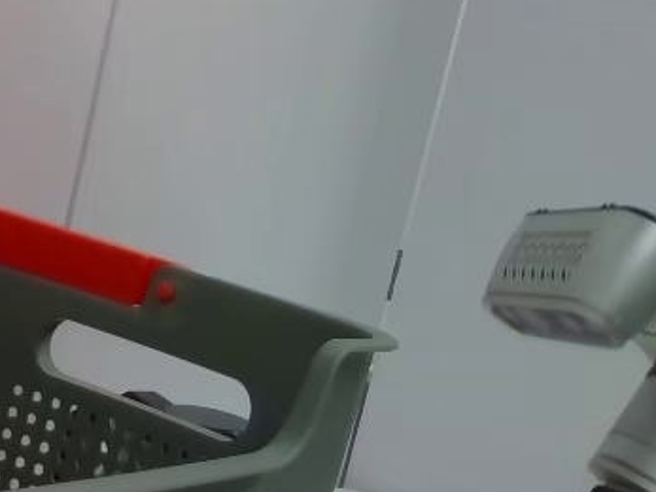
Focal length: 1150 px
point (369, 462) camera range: 958 mm
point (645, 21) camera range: 881 mm
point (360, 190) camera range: 879 mm
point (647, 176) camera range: 875 mm
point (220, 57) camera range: 703 mm
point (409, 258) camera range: 951 mm
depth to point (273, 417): 450 mm
